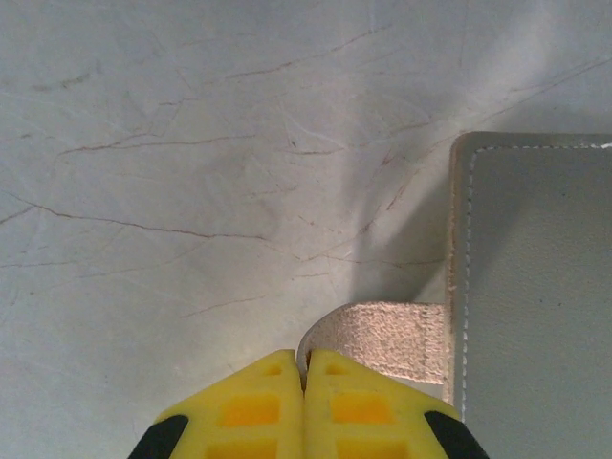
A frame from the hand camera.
Q1. How far back from the lens is point (503,179)?
[a] 42.7 centimetres
[b] 9.7 centimetres
[c] 20.4 centimetres
A1. b

Q2. How far back from the lens is the grey cover @ (535,287)?
[a] 18.9 centimetres
[b] 5.3 centimetres
[c] 10.0 centimetres
[d] 2.8 centimetres
A2. c

Q3. How far back from the lens is point (420,227)?
[a] 5.0 centimetres
[b] 10.5 centimetres
A3. b

Q4. How far back from the lens is point (601,238)?
[a] 19.8 centimetres
[b] 10.0 centimetres
[c] 5.0 centimetres
A4. b

